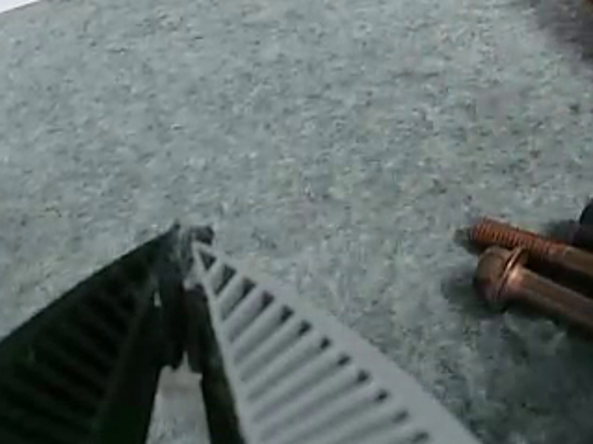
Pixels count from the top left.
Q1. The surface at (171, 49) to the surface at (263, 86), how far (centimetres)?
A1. 5.7

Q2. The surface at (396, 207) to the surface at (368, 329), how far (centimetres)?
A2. 4.8

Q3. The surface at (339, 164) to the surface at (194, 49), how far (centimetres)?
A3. 10.5

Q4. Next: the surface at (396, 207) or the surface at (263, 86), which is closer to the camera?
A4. surface at (396, 207)

